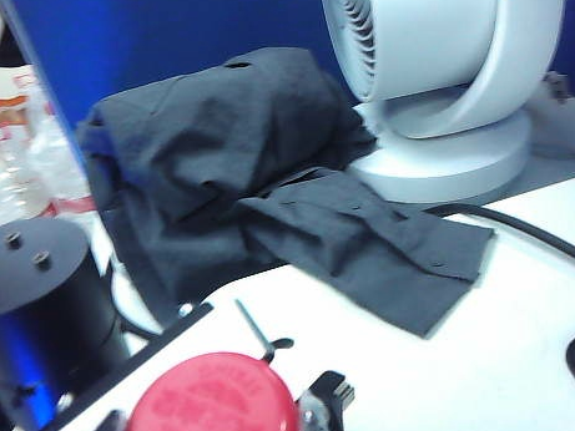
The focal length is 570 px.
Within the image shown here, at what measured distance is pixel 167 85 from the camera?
0.472m

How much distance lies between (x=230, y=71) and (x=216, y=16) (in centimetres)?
14.5

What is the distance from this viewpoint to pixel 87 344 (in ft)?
0.742

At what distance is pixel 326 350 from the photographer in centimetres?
39.4

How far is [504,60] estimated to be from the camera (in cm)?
46.4

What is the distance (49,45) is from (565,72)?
0.600m

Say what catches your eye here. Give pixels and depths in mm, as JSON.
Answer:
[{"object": "cap", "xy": [212, 425], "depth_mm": 92}]

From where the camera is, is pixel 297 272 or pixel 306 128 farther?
pixel 306 128

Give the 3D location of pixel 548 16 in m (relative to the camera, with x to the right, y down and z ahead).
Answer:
(0.201, -0.154, 0.445)

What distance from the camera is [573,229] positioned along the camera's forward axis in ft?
1.454

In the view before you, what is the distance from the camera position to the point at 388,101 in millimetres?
605

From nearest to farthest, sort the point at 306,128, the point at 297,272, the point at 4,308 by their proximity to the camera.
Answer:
the point at 4,308, the point at 297,272, the point at 306,128

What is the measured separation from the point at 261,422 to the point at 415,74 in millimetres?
439

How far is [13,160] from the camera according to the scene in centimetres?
137.4

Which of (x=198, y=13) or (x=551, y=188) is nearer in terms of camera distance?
(x=551, y=188)

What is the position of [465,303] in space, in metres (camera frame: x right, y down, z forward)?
(0.124, 0.061, 0.404)

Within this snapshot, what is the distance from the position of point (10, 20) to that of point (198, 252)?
1.054 feet

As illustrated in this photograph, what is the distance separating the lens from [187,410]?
0.307 ft
